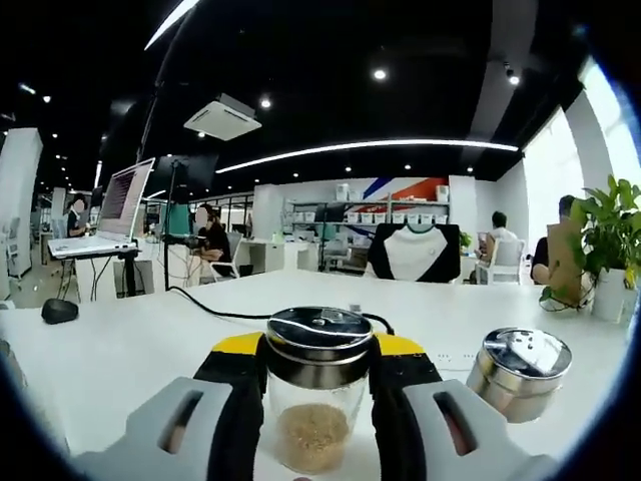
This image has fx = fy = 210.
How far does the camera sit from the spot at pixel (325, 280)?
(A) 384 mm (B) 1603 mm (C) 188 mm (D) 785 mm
D
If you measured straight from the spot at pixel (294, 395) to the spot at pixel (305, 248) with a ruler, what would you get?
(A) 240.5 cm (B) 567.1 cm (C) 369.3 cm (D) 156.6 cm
C
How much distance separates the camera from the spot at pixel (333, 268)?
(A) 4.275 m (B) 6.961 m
A
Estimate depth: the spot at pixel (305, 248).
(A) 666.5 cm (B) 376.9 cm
B
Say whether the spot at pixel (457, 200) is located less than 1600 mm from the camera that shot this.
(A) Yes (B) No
B
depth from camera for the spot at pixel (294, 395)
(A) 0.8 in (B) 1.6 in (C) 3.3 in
C
